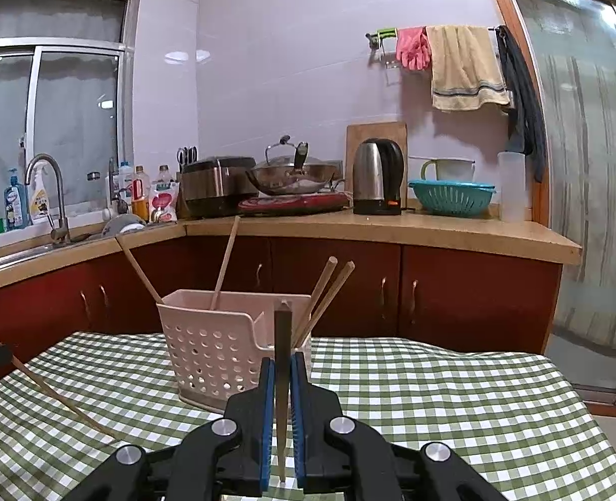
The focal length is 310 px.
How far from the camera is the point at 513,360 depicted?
418 millimetres

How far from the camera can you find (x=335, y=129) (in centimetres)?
127.6

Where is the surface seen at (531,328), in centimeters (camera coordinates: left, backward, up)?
(-49.3, -52.7, -14.8)

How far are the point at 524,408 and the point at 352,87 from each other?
1.275 metres

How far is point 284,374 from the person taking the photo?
0.105 meters

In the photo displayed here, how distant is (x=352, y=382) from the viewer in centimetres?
41.4

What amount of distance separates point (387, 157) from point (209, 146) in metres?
1.193

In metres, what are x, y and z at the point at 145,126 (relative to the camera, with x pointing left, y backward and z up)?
(0.842, -1.394, 0.697)

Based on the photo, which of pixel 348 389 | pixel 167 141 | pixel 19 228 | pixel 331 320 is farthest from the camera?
pixel 167 141

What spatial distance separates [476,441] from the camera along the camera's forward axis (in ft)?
0.871

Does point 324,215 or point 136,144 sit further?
point 136,144

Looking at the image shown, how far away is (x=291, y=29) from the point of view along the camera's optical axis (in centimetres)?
126.0

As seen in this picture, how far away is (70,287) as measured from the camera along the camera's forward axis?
2.139 feet

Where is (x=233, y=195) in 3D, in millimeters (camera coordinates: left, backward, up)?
(279, -1148, 213)

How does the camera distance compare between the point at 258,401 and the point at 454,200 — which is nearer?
the point at 258,401

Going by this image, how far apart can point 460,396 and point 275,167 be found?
2.792 ft

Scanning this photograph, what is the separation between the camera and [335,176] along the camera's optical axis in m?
1.252

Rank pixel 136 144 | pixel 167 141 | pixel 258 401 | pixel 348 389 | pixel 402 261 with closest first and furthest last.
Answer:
pixel 258 401, pixel 348 389, pixel 402 261, pixel 136 144, pixel 167 141

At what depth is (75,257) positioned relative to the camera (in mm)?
663

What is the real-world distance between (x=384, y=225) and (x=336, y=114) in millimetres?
807

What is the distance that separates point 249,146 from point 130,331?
108.1cm

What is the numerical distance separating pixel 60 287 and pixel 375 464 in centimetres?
88.1

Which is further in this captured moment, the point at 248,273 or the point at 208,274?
the point at 208,274
